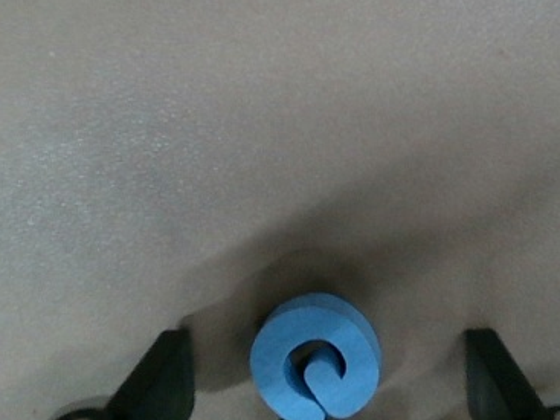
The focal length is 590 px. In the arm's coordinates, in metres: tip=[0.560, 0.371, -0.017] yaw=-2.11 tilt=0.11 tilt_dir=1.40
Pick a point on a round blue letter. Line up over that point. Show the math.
Round blue letter: pixel (316, 356)
Spot straight below the gripper: (329, 348)
Gap right in the image ≈ -0.001 m
Gap up in the image ≈ 0.005 m
Image right, in the arm's axes = (cos(yaw), sin(yaw)) = (cos(-2.11), sin(-2.11)) = (-0.513, -0.858)
Image up, in the arm's axes = (-sin(yaw), cos(yaw)) = (0.858, -0.513)
Move = gap right × image right + gap up × image up = -0.001 × (-0.513, -0.858) + 0.005 × (0.858, -0.513) = (0.005, -0.002) m
New position = tip + move = (0.560, 0.371) + (0.005, -0.002) = (0.565, 0.369) m
Length of the move = √(0.005² + (-0.002)²) = 0.005 m
Lined up to begin with (within 0.02 m)? 0.005 < 0.02, so yes
